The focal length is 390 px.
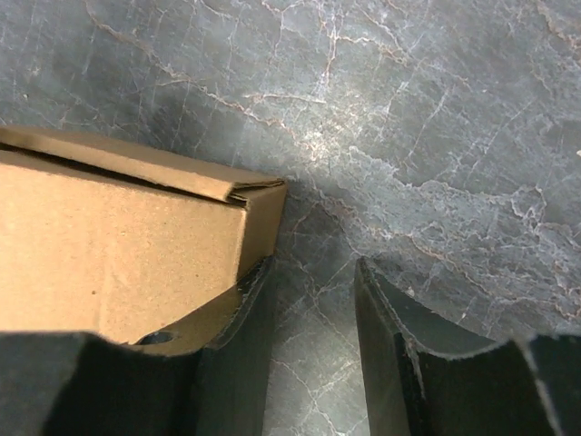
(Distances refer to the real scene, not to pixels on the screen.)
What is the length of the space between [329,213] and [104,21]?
14.4 cm

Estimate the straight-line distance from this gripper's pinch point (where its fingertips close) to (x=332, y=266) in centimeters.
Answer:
1.2

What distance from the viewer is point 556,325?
12.6 cm

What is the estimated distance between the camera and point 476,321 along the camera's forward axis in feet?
0.45

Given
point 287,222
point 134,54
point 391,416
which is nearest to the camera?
point 391,416

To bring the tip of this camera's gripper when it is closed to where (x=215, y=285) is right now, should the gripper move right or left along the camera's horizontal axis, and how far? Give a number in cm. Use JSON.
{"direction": "left", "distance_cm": 3.3}

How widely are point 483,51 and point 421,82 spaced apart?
0.02 m

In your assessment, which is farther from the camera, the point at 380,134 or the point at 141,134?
the point at 141,134

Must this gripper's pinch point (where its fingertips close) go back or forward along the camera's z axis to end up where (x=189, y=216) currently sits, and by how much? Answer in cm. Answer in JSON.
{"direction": "back", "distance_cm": 2.5}

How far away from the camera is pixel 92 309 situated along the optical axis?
134mm

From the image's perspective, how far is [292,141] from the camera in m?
0.16

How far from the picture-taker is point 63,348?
0.04m

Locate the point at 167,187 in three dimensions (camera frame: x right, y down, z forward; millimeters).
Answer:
(-41, -10, 134)

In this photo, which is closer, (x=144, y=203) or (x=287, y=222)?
(x=144, y=203)

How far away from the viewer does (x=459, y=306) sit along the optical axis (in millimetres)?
139

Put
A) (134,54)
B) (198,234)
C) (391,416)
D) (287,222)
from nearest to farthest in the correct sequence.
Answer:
(391,416) → (198,234) → (287,222) → (134,54)

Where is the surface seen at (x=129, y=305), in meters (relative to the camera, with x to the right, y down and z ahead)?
(-0.052, 0.029, 0.131)

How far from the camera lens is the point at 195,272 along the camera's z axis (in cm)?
12.6

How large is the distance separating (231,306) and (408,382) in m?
0.05

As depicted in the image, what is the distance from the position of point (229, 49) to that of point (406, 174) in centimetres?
9.1

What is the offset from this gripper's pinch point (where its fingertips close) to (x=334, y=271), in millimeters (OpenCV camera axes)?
(9, 4, 8)

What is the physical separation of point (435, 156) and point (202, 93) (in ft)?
0.34

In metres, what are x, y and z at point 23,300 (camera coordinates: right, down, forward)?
(-0.090, 0.028, 0.139)

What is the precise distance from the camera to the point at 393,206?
0.14m

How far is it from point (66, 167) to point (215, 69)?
0.07 m

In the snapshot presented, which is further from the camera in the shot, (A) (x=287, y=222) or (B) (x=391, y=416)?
(A) (x=287, y=222)

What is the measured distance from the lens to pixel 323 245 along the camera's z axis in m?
0.16
